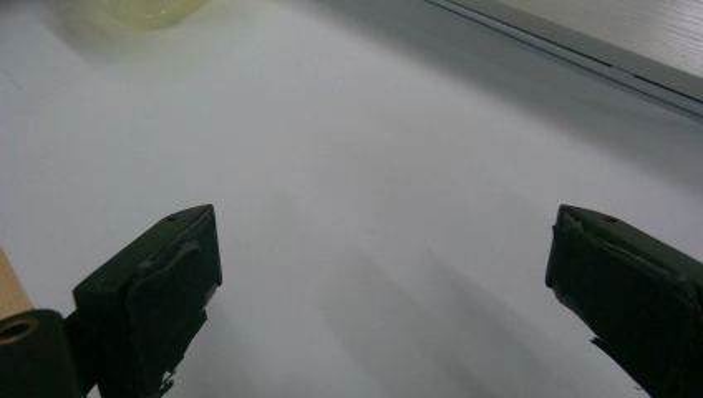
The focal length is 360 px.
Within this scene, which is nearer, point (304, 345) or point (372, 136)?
point (304, 345)

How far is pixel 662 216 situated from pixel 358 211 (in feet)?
0.38

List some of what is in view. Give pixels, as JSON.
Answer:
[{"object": "bowl", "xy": [153, 9]}]

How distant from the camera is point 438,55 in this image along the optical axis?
0.19 metres

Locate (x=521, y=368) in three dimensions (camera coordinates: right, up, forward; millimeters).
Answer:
(55, -55, 115)

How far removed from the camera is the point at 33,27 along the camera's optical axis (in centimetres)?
23.8

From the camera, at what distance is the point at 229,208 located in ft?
0.51

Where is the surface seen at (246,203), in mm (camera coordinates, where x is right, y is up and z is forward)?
(-45, -2, 157)

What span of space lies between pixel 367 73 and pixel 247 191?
0.09 metres

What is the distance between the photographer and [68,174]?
0.17m

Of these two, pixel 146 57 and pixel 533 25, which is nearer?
pixel 533 25

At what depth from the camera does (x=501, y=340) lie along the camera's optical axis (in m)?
0.12

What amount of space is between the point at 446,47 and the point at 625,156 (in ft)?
0.33

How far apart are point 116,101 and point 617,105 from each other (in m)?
0.26

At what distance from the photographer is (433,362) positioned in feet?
0.39

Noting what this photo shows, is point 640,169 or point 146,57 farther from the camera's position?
point 146,57

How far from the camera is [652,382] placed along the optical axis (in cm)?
6.4

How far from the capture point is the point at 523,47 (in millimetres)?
191
